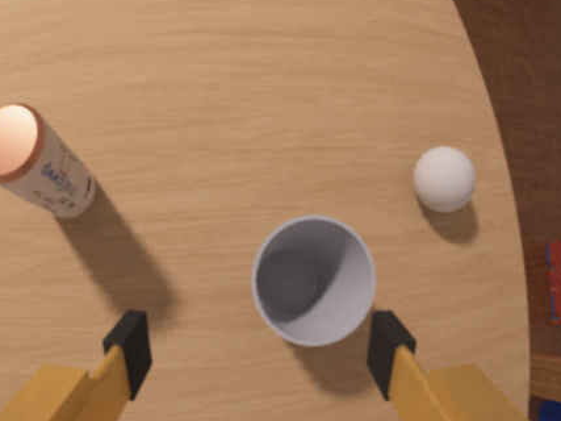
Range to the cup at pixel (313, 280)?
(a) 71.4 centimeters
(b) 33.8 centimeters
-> (b)
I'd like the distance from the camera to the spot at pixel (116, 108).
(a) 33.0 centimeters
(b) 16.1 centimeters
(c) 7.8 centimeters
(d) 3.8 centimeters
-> (a)
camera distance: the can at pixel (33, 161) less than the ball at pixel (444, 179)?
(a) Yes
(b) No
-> (a)
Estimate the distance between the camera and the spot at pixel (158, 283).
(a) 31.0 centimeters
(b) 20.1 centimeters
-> (a)
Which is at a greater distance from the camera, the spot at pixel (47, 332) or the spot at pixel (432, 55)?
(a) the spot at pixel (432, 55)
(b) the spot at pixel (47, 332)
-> (a)
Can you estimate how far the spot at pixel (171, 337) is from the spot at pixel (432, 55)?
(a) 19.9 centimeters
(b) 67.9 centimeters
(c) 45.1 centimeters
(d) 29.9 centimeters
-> (c)
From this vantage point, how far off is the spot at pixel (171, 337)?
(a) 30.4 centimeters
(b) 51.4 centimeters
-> (a)
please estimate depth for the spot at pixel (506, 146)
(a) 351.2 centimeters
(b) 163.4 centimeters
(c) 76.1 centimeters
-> (b)
